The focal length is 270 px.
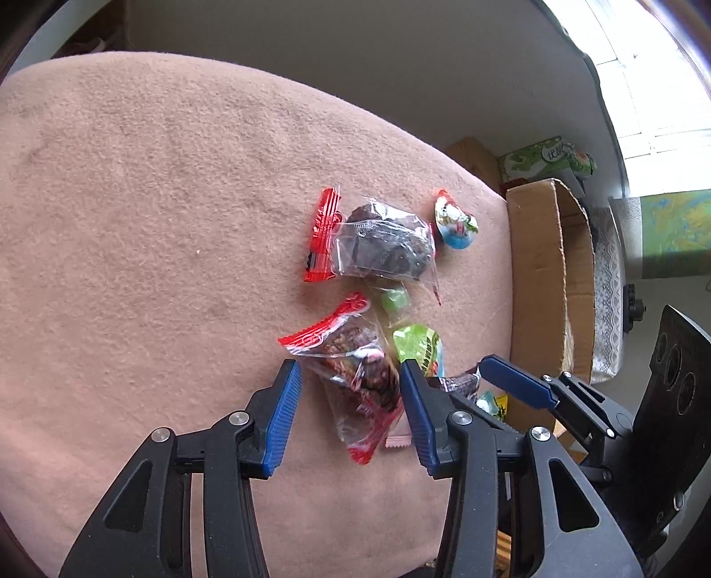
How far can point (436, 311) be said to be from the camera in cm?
18.2

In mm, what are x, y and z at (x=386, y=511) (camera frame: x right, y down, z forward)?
(27, 161, 157)

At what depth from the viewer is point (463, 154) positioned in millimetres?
677

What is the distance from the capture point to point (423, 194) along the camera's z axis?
180 millimetres

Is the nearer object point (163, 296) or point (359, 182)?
point (163, 296)

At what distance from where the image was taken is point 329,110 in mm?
145

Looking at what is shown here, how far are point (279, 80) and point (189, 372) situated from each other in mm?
175

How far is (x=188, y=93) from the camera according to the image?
0.10 meters

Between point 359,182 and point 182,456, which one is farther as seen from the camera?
point 359,182

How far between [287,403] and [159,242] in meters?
0.09

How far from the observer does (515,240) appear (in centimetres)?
23.7

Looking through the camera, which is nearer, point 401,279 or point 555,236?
point 401,279

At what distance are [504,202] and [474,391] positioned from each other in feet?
0.64

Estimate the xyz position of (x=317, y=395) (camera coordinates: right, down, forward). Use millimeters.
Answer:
(-17, 53, 138)

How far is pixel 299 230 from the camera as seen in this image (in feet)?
0.45

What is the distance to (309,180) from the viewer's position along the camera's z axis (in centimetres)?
13.9

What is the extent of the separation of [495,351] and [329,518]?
0.639 feet
